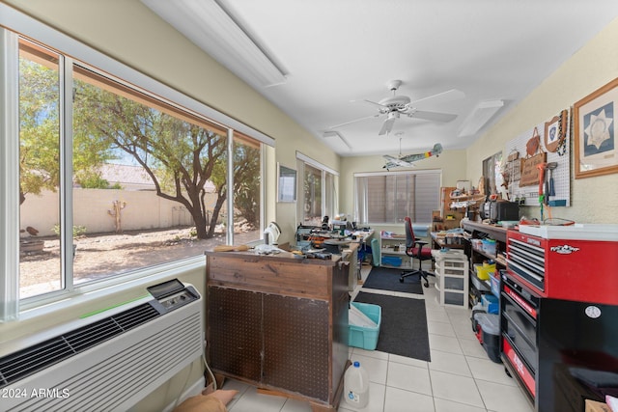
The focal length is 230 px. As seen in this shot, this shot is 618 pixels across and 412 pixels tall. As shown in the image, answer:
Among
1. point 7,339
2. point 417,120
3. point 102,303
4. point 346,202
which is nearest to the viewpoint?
point 7,339

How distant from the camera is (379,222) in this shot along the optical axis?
5.98 m

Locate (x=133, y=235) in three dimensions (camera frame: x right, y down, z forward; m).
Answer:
(-1.19, 0.20, 1.59)

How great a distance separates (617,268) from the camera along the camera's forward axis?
1248 millimetres

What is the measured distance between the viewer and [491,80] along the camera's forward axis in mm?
2379

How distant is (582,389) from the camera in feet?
4.20

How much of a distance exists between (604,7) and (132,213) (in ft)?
11.0

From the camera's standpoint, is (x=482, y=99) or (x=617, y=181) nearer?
(x=617, y=181)

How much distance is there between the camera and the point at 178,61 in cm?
171

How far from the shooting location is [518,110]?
9.41ft

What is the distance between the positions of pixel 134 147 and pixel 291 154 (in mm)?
2120

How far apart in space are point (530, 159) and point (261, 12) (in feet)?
9.77

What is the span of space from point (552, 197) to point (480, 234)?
107 centimetres

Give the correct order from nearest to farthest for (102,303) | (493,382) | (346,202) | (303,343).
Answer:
(102,303)
(303,343)
(493,382)
(346,202)

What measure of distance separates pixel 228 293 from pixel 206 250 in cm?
48

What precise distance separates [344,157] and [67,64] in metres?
5.47

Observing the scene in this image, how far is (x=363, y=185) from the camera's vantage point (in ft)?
20.2

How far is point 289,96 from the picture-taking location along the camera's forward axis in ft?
9.10

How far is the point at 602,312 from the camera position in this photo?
4.22 ft

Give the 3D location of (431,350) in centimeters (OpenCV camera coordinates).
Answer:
(120, 142, 229)

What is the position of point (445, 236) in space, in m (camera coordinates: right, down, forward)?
(2.25, 0.51, 3.85)

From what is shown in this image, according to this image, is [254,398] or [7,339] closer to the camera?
[7,339]

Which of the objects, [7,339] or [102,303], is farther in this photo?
[102,303]
